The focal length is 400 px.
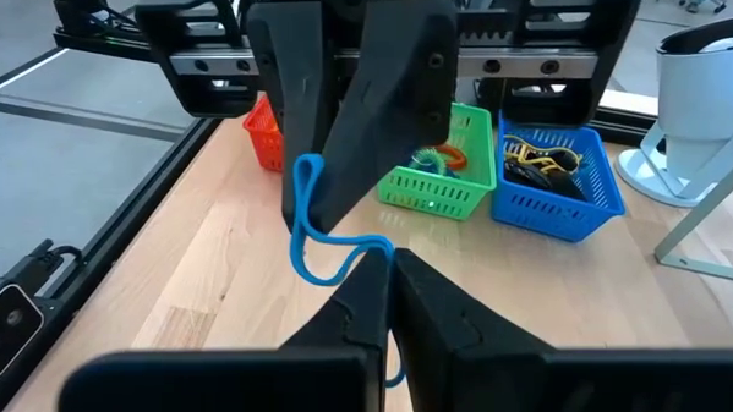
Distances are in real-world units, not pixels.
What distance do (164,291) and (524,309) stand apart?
28.8cm

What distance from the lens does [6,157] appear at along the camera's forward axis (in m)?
1.517

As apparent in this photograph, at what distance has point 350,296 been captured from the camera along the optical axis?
7.6 centimetres

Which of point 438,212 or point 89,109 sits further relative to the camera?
point 89,109

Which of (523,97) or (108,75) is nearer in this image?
(523,97)

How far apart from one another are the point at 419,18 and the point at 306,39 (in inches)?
1.49

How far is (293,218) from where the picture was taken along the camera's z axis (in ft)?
0.357

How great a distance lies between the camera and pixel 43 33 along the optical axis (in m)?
2.324

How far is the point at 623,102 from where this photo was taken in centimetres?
64.6

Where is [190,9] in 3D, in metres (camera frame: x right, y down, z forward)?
(-0.074, -0.082, 0.162)

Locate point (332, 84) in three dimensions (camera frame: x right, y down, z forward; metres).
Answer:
(-0.012, -0.044, 0.143)

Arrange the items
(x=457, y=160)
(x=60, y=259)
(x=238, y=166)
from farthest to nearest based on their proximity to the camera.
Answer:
(x=457, y=160), (x=238, y=166), (x=60, y=259)

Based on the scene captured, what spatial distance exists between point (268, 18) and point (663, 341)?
38.1cm

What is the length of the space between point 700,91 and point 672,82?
0.029 m

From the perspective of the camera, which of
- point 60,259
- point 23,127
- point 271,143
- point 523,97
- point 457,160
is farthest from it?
point 23,127

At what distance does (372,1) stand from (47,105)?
2.287m

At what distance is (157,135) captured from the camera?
175.5 centimetres

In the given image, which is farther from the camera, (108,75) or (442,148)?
(108,75)

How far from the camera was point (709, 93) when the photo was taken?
1.293 feet

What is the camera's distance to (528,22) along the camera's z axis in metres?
0.147

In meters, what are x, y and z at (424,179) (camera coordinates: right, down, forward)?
(0.053, -0.025, 0.367)

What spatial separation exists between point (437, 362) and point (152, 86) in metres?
2.393

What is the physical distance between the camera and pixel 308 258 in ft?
1.120
